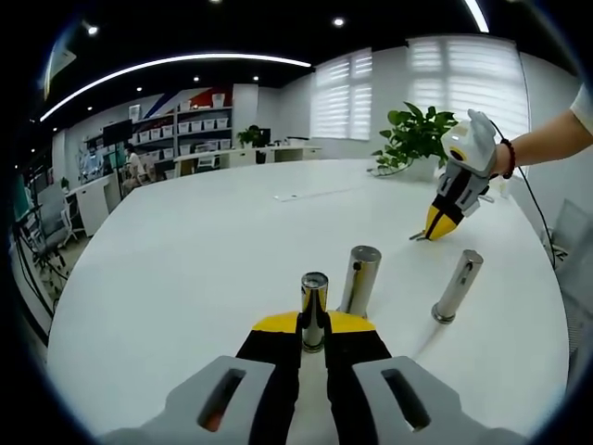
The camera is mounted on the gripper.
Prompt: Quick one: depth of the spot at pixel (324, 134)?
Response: 150.4 in

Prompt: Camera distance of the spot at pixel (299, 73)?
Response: 156.8 in

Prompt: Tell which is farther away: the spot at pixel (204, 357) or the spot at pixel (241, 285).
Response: the spot at pixel (241, 285)

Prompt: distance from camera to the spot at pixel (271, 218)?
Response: 12.8 in

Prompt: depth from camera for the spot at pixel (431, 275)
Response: 7.5 in

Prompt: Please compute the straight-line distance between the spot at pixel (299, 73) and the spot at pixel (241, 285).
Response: 218.9 in

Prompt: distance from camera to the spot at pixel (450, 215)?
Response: 9.2 in

